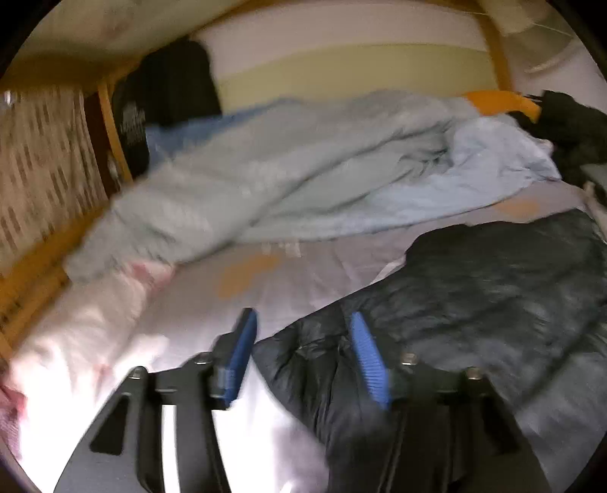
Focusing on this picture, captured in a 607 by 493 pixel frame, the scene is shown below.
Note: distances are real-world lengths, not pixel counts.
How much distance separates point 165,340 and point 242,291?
15.5 cm

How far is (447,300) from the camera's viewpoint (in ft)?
0.646

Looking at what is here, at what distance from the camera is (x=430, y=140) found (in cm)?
55.9

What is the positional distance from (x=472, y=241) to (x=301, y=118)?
52.8cm

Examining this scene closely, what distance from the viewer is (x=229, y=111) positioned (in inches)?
31.44

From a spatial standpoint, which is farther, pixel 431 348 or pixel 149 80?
pixel 149 80

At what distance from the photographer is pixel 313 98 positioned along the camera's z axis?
78.2cm

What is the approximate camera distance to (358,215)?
1.475 ft

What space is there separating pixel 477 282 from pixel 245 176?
0.476 m

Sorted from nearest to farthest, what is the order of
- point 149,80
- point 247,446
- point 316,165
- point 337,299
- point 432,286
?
1. point 247,446
2. point 432,286
3. point 337,299
4. point 316,165
5. point 149,80

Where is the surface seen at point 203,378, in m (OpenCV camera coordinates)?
(-0.033, 0.042, 0.066)

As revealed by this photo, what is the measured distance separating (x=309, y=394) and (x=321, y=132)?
0.541 meters

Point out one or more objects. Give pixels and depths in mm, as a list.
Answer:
- pale bed sheet (189, 334): 305 mm
- rumpled light-blue duvet (303, 171): 491 mm

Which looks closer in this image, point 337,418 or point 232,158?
point 337,418

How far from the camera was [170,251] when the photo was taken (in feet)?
1.708

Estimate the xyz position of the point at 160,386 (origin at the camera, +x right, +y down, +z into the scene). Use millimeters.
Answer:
(-50, 47, 61)

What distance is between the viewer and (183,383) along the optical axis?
0.201 feet

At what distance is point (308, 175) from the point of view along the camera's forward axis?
0.499 meters
